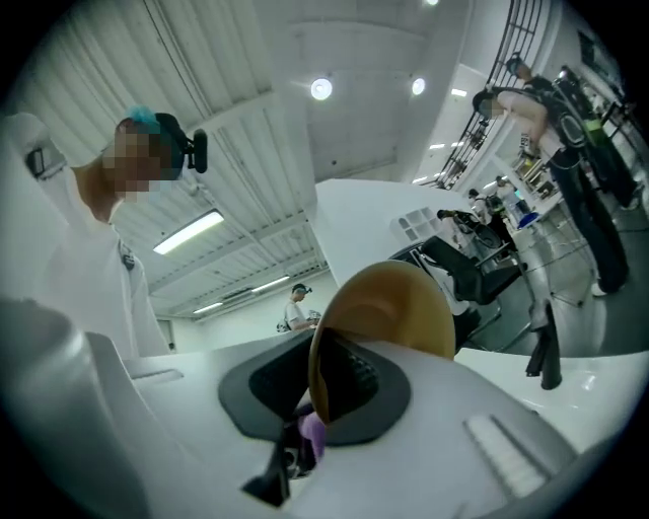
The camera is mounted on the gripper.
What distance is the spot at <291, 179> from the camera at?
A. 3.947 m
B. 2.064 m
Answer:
B
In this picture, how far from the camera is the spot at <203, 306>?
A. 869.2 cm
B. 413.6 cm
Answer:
B
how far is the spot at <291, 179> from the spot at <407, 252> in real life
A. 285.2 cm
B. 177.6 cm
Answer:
B
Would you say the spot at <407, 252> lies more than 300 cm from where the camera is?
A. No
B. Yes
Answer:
A
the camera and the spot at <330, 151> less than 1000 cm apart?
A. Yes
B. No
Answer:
A
